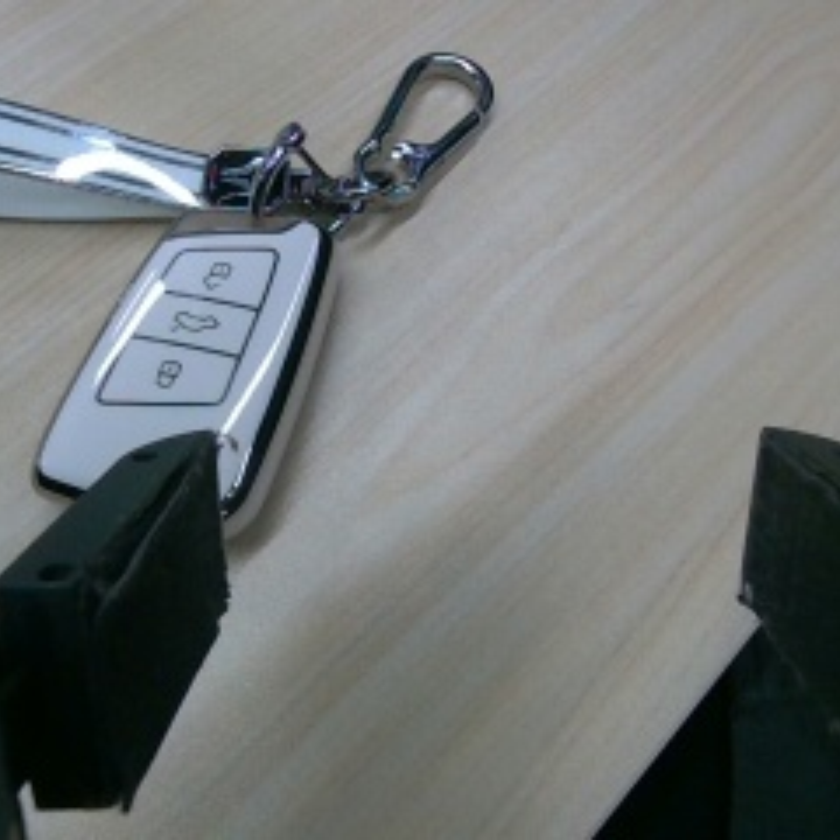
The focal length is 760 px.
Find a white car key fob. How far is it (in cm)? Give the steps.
Position in the image: (197, 365)
Endpoints: (102, 329), (300, 398)
Size in pixels = sqrt((300 - 102)**2 + (398 - 329)**2) = 210 px
Physical size ~ 3.8 cm
Depth = focal length * physical size / size in pixels = 760 * 3.8 / 210 = 13.8 cm
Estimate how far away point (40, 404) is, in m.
0.146
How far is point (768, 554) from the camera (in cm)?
9.2
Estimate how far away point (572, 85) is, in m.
0.181
